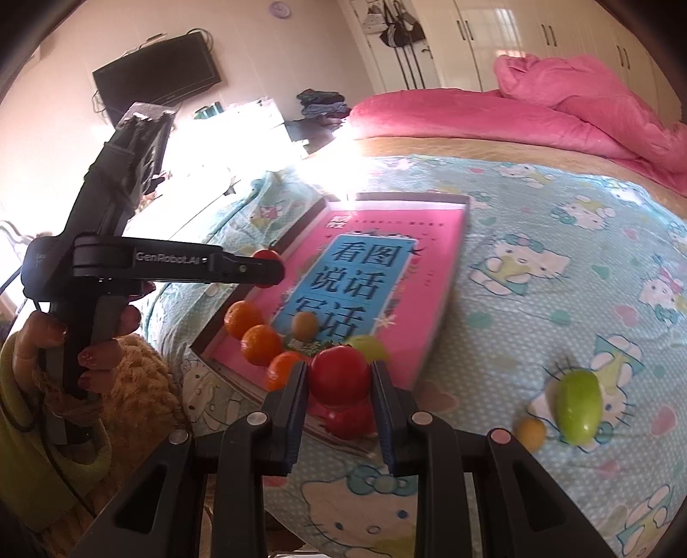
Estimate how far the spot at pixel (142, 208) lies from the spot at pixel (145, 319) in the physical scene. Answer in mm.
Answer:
1003 mm.
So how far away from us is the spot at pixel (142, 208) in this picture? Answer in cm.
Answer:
100.4 cm.
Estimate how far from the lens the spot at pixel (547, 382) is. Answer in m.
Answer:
0.149 m.
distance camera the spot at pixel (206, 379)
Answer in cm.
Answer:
26.0 cm.
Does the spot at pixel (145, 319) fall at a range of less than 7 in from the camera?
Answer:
No.
